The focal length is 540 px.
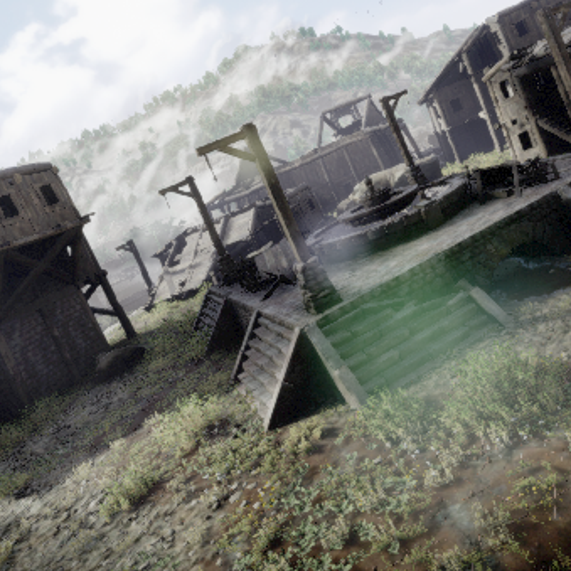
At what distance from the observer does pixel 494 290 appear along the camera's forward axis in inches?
554

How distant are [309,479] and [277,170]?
133ft

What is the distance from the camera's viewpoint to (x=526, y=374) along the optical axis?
29.5 feet

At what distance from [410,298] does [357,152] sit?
33.5 m

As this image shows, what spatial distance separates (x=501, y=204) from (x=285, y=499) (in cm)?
1061

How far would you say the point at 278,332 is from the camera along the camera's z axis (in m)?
13.8

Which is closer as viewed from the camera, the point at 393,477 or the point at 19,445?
the point at 393,477

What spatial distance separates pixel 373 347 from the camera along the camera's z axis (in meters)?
12.0

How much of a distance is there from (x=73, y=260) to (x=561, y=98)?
25242 millimetres

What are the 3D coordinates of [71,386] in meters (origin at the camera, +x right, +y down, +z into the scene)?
(-9.27, 4.16, 24.42)

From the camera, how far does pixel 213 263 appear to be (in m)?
34.0

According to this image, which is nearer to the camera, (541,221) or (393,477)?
(393,477)

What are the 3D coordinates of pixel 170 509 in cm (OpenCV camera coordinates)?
(-213, 405, 1090)

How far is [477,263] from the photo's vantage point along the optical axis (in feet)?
44.5

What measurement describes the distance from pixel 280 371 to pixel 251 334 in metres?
2.80

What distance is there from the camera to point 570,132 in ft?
80.2

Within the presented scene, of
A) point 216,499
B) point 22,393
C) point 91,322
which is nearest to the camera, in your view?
point 216,499

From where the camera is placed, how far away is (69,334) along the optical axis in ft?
83.6

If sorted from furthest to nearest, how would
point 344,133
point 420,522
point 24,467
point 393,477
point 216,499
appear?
point 344,133 → point 24,467 → point 216,499 → point 393,477 → point 420,522

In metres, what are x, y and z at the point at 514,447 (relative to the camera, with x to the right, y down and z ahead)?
(3.30, 2.24, 8.26)

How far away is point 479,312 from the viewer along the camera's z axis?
12473mm

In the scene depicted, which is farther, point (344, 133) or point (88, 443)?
point (344, 133)

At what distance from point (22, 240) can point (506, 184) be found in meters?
18.6
